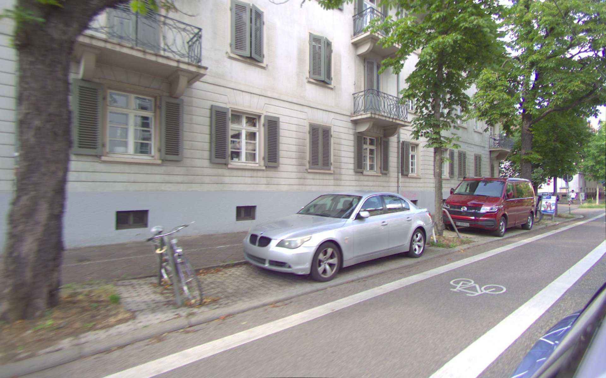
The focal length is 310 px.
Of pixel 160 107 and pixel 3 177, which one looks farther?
pixel 160 107

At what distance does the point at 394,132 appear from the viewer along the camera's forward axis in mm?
14481

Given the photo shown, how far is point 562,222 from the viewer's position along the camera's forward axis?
15.3 m

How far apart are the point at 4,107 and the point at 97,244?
3310mm

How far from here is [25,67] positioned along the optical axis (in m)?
3.25

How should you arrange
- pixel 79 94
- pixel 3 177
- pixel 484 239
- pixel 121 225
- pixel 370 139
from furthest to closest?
pixel 370 139, pixel 484 239, pixel 121 225, pixel 79 94, pixel 3 177

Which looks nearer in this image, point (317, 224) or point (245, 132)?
point (317, 224)

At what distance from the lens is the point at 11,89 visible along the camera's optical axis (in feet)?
21.4

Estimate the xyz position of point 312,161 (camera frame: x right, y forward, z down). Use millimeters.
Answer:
(516, 11944, -896)

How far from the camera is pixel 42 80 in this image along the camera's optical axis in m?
3.26

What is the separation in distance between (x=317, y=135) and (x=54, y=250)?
8.65 m

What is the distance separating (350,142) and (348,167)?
1072 mm

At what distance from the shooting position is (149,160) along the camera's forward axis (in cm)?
816

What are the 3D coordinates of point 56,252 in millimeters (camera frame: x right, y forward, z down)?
(-5278, 6808, 1401)

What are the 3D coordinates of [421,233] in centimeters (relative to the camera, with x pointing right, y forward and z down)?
(277, 708, 106)

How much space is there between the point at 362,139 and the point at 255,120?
5.25m

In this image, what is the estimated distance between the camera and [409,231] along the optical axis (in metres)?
6.81

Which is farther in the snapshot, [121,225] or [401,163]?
[401,163]

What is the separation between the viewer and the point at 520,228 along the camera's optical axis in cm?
1254

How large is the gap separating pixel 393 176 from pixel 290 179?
6.45 m

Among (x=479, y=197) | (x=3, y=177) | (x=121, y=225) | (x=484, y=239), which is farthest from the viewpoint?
(x=479, y=197)

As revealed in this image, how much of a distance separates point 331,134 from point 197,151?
221 inches

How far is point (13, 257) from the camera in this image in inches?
249
